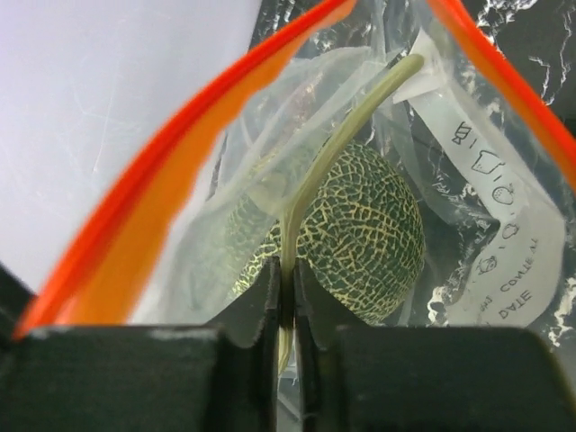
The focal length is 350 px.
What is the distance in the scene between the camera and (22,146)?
58.4 centimetres

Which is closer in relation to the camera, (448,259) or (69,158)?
(448,259)

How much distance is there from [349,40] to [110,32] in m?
0.425

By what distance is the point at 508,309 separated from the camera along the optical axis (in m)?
0.299

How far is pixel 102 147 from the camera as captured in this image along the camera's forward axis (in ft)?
2.144

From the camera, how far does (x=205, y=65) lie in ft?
2.391

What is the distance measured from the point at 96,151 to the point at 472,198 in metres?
0.630

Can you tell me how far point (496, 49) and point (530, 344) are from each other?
0.411 m

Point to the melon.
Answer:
[360,234]

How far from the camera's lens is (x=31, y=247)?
62.7 centimetres

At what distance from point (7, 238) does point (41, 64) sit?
0.299m

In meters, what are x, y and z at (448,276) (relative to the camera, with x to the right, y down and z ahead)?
(0.157, 0.057, 0.350)

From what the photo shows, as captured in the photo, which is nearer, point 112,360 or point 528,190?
point 112,360

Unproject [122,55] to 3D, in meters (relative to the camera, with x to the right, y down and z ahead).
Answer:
(-0.308, -0.300, 0.636)

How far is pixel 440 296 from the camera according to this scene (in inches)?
13.86

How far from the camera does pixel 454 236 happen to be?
1.154 ft

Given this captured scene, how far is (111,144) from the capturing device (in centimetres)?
66.1
